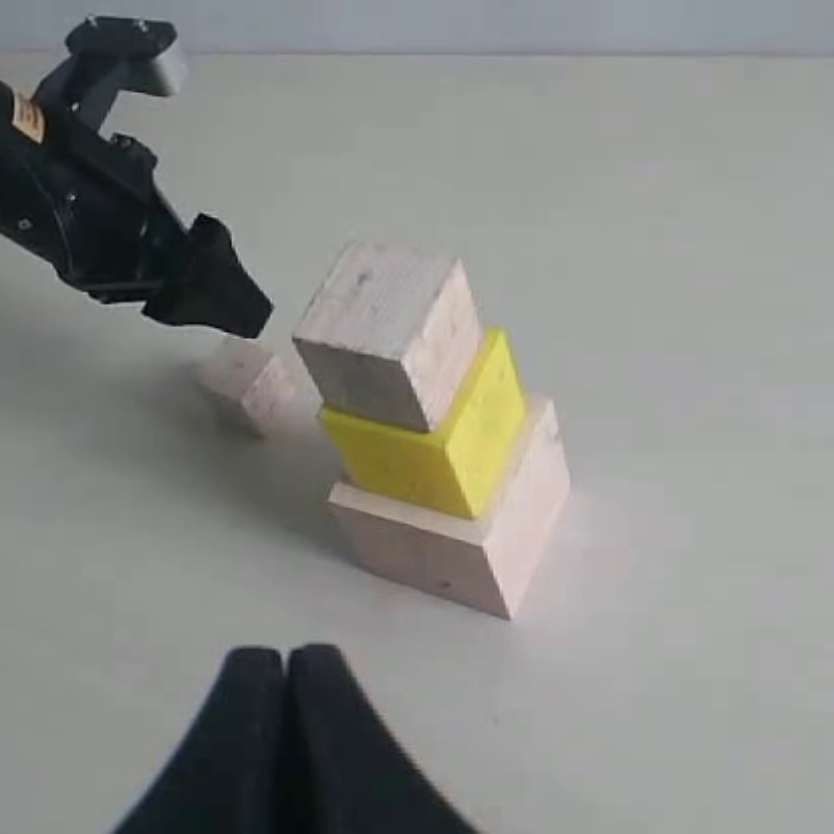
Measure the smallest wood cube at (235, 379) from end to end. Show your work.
Real size ≈ 5.2 cm
Edges: (208, 361), (279, 410)
Size in pixels = √((279 - 208)² + (410 - 361)²) = 86 px
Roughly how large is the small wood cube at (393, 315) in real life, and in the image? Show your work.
Real size ≈ 6.8 cm
Edges: (363, 418), (413, 252)
Size in pixels = √((413 - 363)² + (418 - 252)²) = 173 px
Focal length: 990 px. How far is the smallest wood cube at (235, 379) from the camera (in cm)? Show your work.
Depth = focal length · real size / size in pixels = 990 · 5.2 / 86 = 59.9 cm
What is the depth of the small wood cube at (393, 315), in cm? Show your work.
Depth = focal length · real size / size in pixels = 990 · 6.8 / 173 = 38.9 cm
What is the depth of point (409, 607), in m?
0.506
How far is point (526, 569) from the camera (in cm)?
48.3
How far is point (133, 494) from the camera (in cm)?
61.0
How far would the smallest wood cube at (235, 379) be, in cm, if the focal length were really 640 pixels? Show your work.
Depth = focal length · real size / size in pixels = 640 · 5.2 / 86 = 38.7 cm
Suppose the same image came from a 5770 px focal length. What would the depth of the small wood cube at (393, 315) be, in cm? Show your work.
Depth = focal length · real size / size in pixels = 5770 · 6.8 / 173 = 226.8 cm
